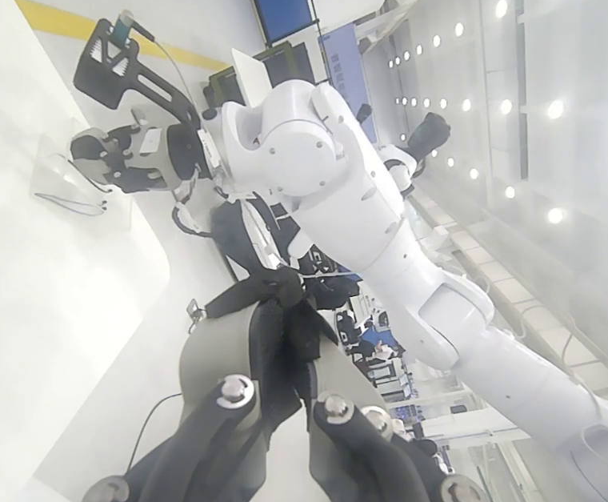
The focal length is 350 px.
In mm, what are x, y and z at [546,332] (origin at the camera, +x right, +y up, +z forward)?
(3644, -1299, 5347)

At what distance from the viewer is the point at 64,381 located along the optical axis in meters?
0.316

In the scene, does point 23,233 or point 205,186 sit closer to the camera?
point 23,233

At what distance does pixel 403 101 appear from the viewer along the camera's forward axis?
7.288 m

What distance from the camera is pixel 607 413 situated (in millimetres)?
421

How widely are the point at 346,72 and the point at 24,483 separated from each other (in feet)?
23.965

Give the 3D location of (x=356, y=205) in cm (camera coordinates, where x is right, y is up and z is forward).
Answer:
(5.5, 4.3, 40.1)

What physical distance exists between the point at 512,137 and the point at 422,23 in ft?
8.770

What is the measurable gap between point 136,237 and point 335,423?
0.494 m

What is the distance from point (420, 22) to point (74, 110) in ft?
25.519

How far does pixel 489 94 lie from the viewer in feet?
20.078

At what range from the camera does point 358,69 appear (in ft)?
22.333

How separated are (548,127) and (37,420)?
6.117 meters

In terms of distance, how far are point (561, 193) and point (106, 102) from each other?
6011 millimetres

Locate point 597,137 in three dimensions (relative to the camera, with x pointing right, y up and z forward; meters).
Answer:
(3.296, 1.190, 4.446)

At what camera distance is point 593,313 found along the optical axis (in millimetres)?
4937

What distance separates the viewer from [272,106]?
38.8 centimetres

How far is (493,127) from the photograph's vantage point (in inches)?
245.11

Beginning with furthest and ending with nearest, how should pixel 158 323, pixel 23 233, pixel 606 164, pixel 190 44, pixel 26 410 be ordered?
pixel 606 164 → pixel 190 44 → pixel 158 323 → pixel 23 233 → pixel 26 410

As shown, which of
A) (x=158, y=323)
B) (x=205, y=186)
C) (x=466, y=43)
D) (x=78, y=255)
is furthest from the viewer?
(x=466, y=43)

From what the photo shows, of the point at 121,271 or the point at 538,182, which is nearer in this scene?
the point at 121,271

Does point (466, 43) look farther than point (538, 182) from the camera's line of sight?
Yes

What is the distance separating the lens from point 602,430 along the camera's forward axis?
411 millimetres
